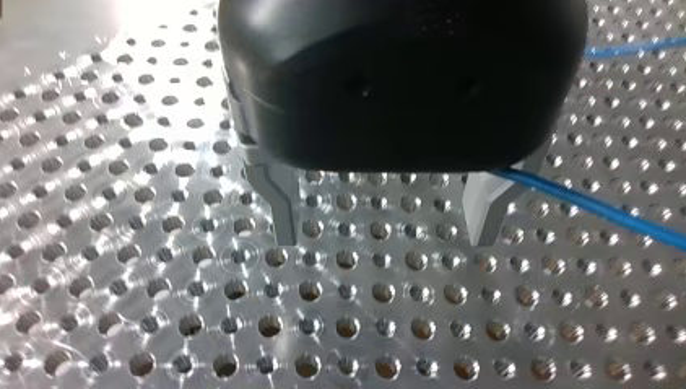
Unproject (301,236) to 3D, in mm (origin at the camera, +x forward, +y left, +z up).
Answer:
(206, 17, -18)

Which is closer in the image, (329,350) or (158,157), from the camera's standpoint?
(329,350)

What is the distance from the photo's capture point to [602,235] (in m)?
0.21

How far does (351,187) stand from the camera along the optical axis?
0.727 ft

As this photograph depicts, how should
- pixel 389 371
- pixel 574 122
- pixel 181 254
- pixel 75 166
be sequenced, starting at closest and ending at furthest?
pixel 389 371
pixel 181 254
pixel 75 166
pixel 574 122

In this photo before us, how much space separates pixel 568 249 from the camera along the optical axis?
209 mm

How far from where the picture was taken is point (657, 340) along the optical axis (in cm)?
18.7

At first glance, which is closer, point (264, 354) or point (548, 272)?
point (264, 354)

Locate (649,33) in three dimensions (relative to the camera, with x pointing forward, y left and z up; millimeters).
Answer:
(302, -187, 98)

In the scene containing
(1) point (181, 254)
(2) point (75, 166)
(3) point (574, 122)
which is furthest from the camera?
(3) point (574, 122)

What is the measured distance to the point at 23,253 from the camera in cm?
19.4

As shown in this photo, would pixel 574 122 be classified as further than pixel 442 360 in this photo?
Yes

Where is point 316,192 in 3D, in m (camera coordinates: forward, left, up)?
(0.219, 0.012, 0.001)

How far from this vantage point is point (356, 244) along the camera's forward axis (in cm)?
20.5

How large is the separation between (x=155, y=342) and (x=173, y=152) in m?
0.09

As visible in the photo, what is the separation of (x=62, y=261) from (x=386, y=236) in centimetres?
12.8

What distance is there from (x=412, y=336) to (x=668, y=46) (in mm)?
240

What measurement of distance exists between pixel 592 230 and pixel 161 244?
0.18 m

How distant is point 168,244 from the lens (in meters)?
0.20

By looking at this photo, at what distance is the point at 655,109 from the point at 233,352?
245mm

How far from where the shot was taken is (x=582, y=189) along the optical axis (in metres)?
0.23

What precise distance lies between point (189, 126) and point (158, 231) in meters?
0.06

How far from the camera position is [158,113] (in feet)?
0.79
